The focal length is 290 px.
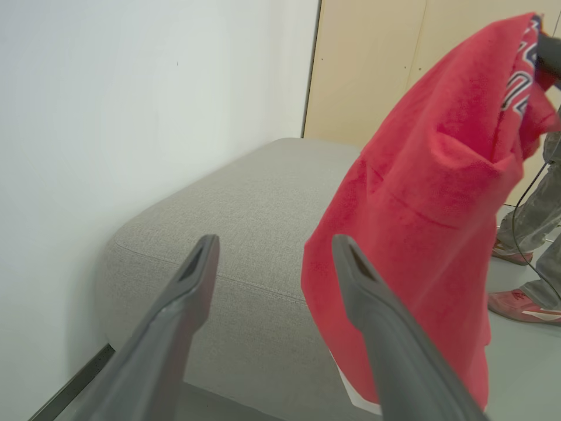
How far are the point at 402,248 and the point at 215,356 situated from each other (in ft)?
1.24

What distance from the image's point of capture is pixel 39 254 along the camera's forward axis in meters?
0.41

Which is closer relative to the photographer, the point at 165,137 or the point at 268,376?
the point at 268,376

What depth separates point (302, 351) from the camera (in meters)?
0.38

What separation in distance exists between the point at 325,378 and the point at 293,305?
0.343 feet

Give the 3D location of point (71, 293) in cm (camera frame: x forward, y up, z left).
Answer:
(48.7, -14.4, 36.2)

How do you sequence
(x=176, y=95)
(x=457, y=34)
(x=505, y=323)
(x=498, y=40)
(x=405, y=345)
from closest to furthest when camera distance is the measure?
(x=405, y=345) → (x=498, y=40) → (x=176, y=95) → (x=505, y=323) → (x=457, y=34)

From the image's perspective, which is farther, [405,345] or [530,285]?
[530,285]

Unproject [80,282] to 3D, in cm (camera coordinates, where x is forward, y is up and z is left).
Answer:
(49.9, -12.8, 35.4)

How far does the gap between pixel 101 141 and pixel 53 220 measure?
14.4 cm

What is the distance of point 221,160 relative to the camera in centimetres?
87.5

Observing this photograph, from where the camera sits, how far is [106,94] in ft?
1.48

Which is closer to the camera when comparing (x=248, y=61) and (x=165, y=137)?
(x=165, y=137)

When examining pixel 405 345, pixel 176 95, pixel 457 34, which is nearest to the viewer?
pixel 405 345

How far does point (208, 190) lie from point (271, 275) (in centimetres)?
28.2

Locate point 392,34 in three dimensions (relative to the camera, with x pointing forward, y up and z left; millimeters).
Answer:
(1455, 933, -598)

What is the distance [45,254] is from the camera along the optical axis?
423 mm

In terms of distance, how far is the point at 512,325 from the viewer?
32.29 inches

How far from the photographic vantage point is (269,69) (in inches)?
40.63

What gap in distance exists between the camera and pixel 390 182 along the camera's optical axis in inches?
5.50

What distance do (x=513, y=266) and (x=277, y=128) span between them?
112.0 cm

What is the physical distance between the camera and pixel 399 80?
1547 mm

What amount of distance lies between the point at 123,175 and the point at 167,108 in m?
0.17
